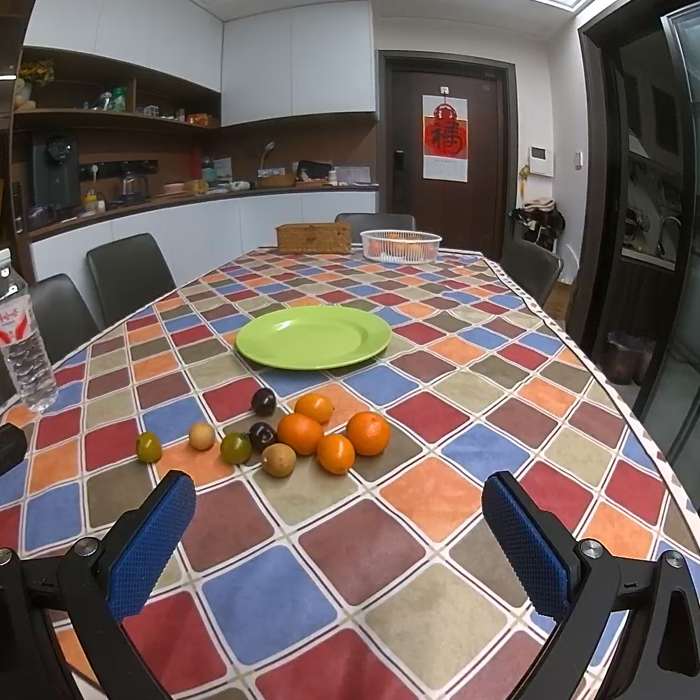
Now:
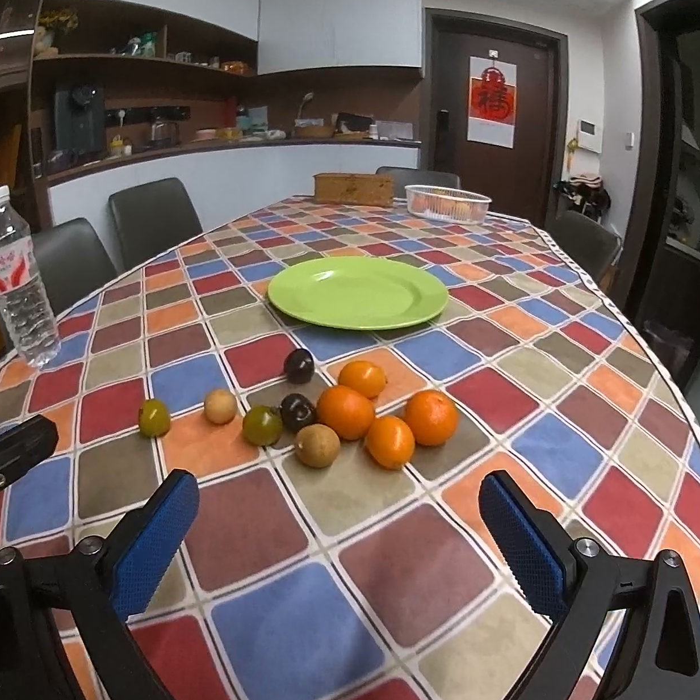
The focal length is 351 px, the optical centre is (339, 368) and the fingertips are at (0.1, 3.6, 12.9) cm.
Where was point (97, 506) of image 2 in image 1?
[105, 519]
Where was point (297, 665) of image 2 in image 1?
[268, 622]
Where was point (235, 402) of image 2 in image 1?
[213, 433]
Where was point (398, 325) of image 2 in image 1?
[346, 363]
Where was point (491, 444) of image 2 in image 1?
[424, 451]
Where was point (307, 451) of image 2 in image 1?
[270, 464]
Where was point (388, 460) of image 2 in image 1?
[334, 467]
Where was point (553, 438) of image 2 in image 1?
[481, 443]
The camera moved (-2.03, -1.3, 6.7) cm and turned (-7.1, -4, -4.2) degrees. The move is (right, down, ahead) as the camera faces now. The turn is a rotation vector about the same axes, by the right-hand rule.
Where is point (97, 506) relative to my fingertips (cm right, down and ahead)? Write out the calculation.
In image 1: (105, 519)
Lens distortion: large, but it has little effect on this depth
Corrected for the turn = (105, 519) rotated by (7.1, 4, 4.2) degrees = (139, 450)
Disparity in y = 450 − 506 = -56 px
Pixels from centre = 450 − 368 = 82 px
Depth = (focal length × move down − pixels from centre × move ahead) / disparity = (351 × (-1.3) − 82 × 6.7) / (-56) = (-456.3 − 549.4) / (-56) = -1005.7 / (-56) = 18.0 cm
Right of the camera ≈ -16.2 cm
Down from the camera ≈ 9.3 cm
Offset = (right, down, depth) − fingertips = (-16.2, 9.3, 18.0) − (0.1, 3.6, 12.9) = (-16.3, 5.7, 5.1) cm
Between the fingers? no
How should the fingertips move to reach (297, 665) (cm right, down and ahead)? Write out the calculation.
In image 1: (268, 622)
Lens distortion: too large to triangulate
Estimated depth ≈ 12.1 cm
Right of the camera ≈ -2.0 cm
Down from the camera ≈ 14.1 cm
Offset = (right, down, depth) − fingertips = (-2.0, 14.1, 12.1) − (0.1, 3.6, 12.9) = (-2.1, 10.5, -0.8) cm
Between the fingers? no
